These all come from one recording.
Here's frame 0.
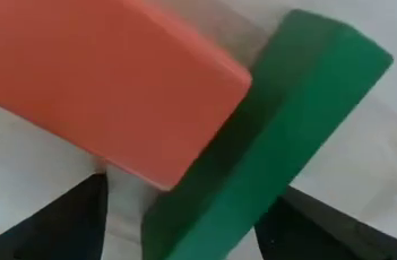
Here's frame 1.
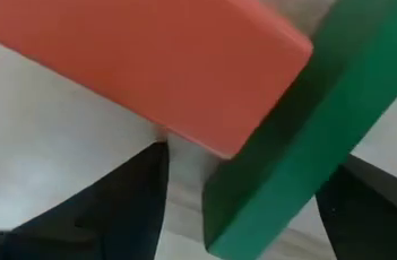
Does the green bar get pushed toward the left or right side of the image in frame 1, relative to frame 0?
Right
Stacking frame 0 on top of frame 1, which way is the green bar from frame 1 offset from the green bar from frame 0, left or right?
Right
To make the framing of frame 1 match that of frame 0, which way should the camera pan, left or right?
Right
